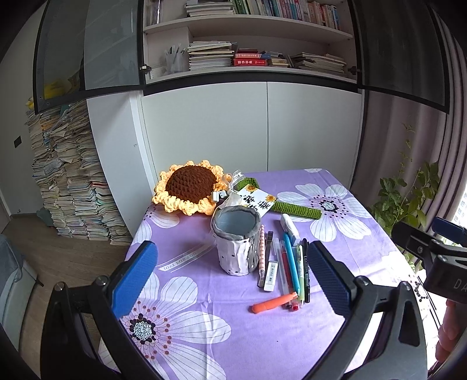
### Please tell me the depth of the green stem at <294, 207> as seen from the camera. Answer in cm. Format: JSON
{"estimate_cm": 38.8}

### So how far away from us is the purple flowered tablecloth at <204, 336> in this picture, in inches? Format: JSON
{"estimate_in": 7.2}

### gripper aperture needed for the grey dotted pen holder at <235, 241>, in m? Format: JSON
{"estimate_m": 0.063}

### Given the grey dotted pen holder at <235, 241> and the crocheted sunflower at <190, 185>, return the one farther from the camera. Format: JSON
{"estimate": "crocheted sunflower"}

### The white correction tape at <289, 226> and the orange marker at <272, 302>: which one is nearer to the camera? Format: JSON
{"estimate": "orange marker"}

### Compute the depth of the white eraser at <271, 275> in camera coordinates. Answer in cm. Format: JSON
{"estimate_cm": 26.0}

